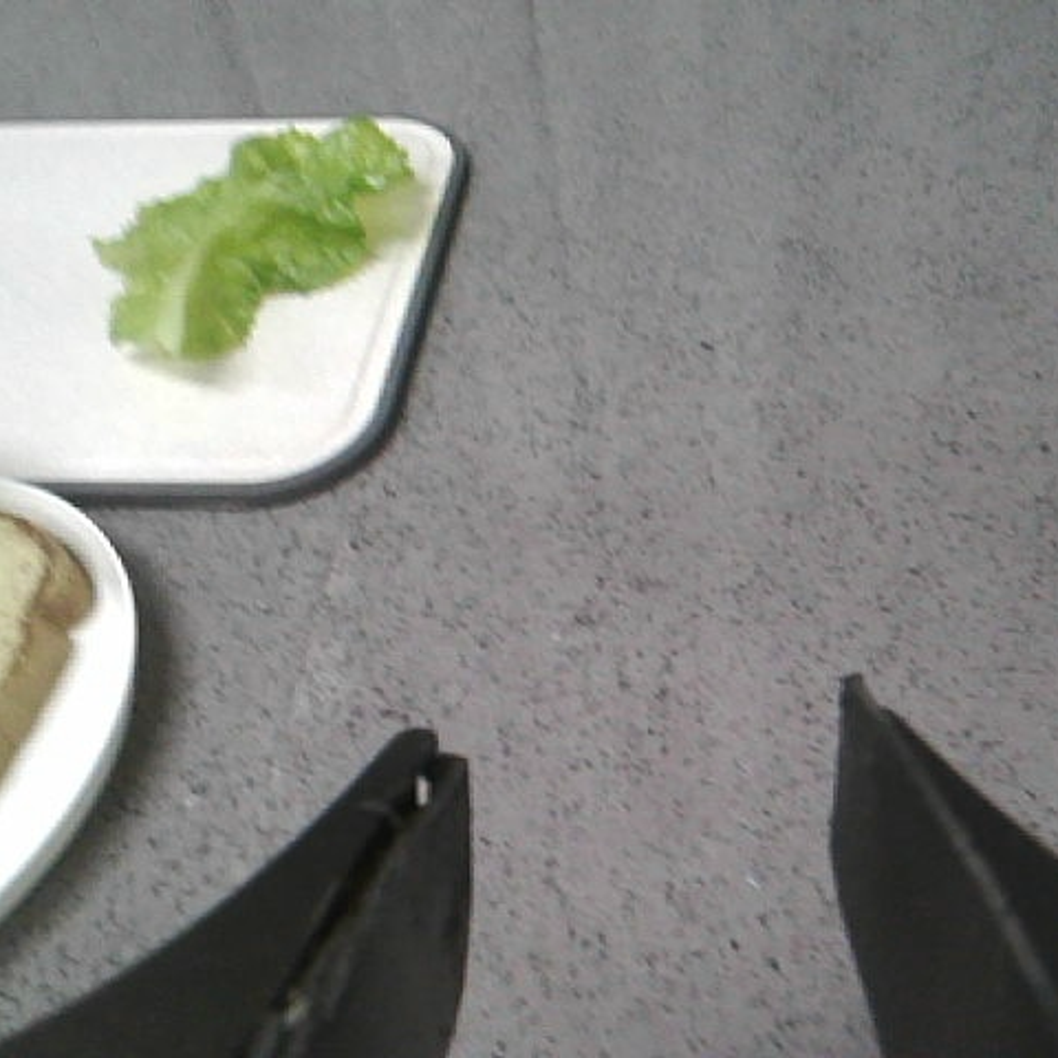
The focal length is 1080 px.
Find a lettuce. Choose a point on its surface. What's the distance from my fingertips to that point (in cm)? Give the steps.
Where the fingertips would meet: at (651, 801), depth: about 11.7 cm
Lettuce: at (274, 225), depth: about 44.4 cm
Ahead = object depth - fingertip depth = 44.4 - 11.7 = 32.7 cm
Right of the fingertips: about -14.5 cm
Down from the fingertips: about -14.5 cm
Straight-line distance = sqrt(ahead^2 + right^2 + down^2) = sqrt(32.7^2 + (-14.5)^2 + (-14.5)^2) = 38.6 cm
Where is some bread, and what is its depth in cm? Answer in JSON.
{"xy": [5, 589], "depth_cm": 32.1}
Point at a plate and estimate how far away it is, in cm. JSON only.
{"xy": [60, 770], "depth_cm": 29.7}
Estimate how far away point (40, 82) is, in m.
0.587
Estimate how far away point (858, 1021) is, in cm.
25.0
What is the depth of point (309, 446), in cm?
37.7
